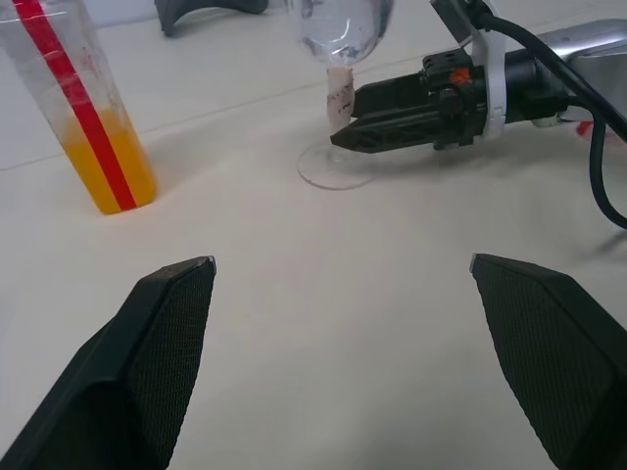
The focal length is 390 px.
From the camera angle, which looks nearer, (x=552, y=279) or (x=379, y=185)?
(x=552, y=279)

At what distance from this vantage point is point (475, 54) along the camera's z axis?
0.24 meters

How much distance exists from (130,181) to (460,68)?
237 mm

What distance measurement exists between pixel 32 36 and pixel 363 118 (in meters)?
0.20

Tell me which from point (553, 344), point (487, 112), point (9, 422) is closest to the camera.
point (553, 344)

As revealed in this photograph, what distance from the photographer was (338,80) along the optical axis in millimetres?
253

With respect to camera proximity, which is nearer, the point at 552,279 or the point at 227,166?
the point at 552,279

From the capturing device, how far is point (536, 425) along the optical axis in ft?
0.25

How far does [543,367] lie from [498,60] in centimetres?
21.7

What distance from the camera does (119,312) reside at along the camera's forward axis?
0.223 feet

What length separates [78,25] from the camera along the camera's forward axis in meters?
0.21

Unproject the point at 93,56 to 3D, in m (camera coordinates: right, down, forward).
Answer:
(-0.130, -0.107, 0.224)

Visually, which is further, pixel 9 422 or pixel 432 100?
pixel 432 100

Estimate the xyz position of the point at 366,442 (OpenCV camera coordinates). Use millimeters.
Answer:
(19, 73, 138)

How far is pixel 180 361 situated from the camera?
7.7 cm

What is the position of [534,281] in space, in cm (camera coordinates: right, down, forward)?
(4.4, 0.9, 7.7)

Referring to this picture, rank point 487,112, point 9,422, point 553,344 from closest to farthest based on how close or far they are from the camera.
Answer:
point 553,344 < point 9,422 < point 487,112

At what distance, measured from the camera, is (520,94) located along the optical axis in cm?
24.4

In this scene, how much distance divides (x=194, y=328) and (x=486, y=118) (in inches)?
9.34

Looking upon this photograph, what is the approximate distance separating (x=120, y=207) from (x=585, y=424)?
291mm

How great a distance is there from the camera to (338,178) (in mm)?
291

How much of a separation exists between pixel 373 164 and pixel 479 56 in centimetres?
10.1

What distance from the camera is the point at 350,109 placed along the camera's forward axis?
0.27 m
